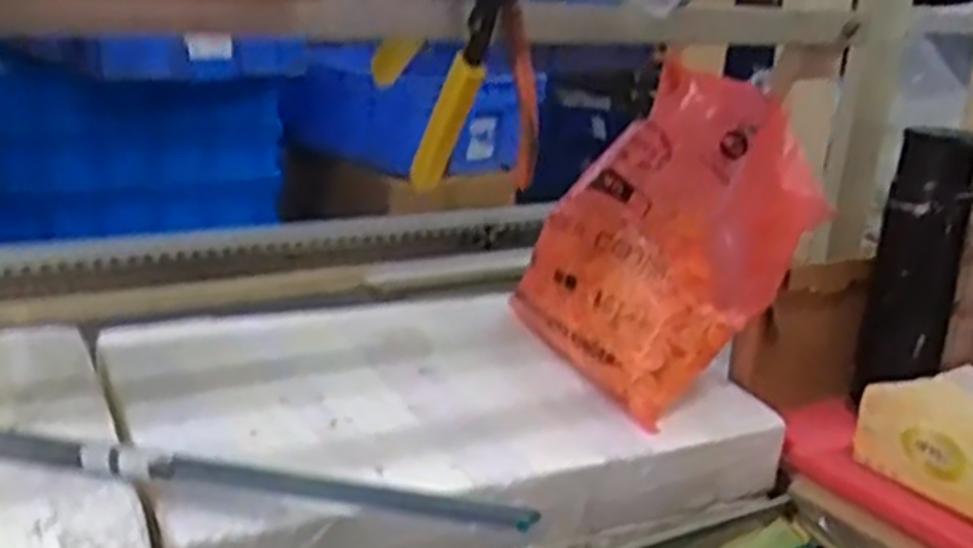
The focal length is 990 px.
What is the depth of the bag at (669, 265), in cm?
76.5
